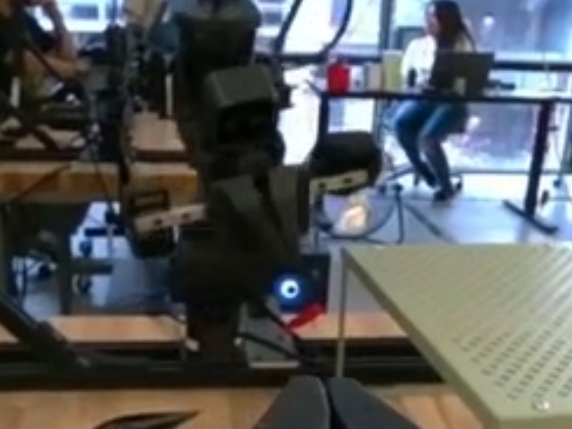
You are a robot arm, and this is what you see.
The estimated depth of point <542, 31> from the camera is 4.66 m.
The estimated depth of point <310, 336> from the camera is 0.83 m.
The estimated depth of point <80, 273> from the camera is 2.93 m.
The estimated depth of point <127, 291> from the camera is 2.88 m.
